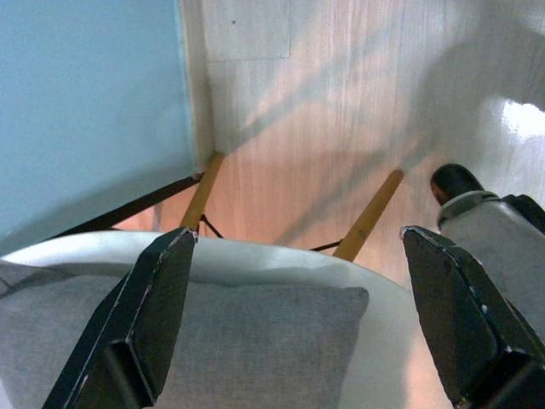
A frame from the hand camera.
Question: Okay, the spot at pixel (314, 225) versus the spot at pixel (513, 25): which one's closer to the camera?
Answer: the spot at pixel (513, 25)

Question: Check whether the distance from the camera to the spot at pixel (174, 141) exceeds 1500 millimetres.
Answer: no

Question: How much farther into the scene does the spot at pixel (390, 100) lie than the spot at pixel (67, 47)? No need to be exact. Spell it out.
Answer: one hundred fifty-one millimetres

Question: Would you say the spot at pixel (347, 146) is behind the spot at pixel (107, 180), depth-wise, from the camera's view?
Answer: yes

